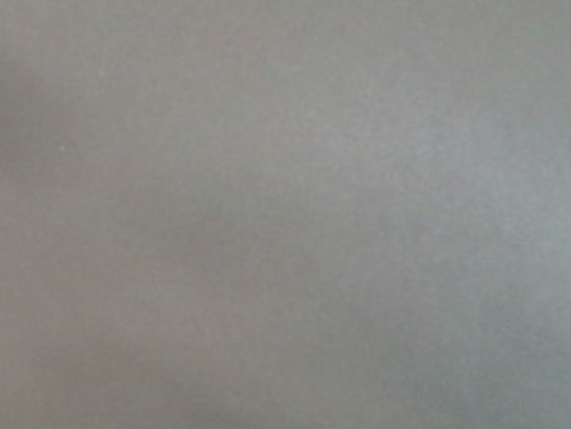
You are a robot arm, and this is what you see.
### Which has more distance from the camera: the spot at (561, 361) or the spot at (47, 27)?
The spot at (561, 361) is further.

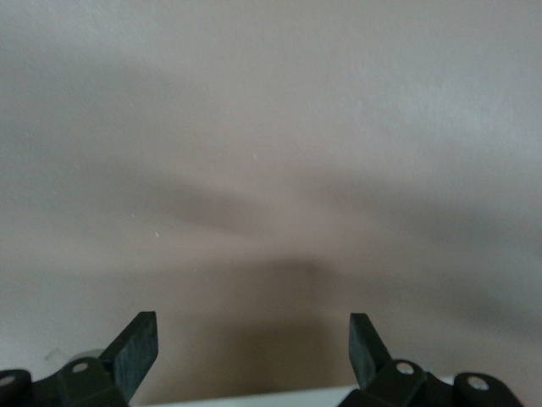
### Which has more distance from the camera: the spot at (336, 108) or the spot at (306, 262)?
The spot at (306, 262) is further.

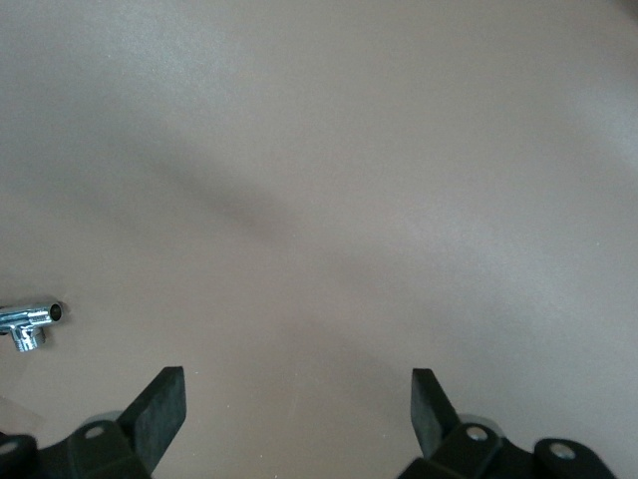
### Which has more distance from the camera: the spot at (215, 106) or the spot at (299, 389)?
The spot at (299, 389) is further.

